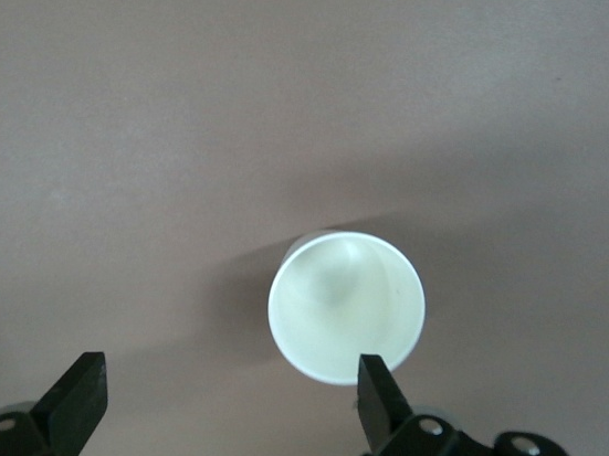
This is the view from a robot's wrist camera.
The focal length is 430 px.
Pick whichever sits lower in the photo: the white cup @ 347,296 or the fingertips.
The fingertips.
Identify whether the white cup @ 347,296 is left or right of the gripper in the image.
Right.
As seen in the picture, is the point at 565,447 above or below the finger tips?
Below.
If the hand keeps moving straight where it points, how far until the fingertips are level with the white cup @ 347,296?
0.128 m.
